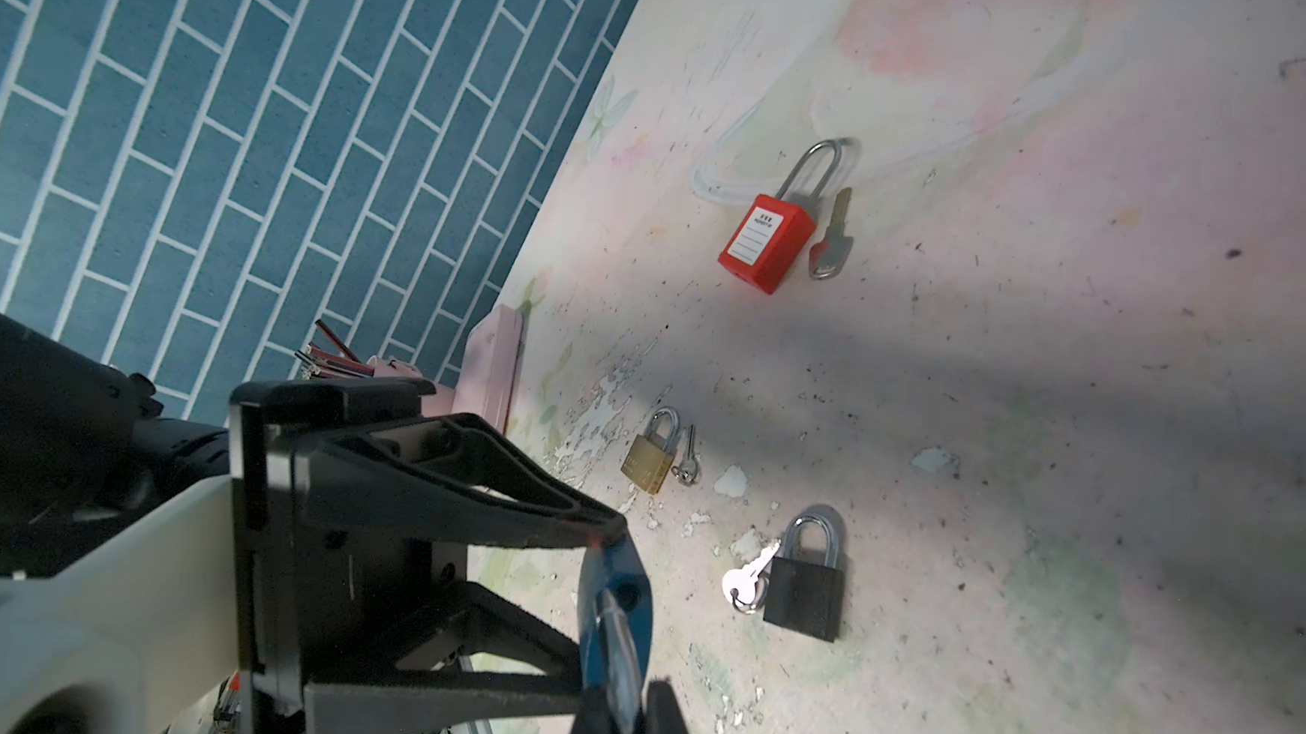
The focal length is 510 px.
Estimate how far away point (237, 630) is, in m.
0.142
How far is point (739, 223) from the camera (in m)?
0.350
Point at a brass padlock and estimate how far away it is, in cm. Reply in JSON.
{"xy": [652, 453], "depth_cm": 32.8}
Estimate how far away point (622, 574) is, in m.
0.116
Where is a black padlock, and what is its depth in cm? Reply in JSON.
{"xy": [807, 588], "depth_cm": 22.1}
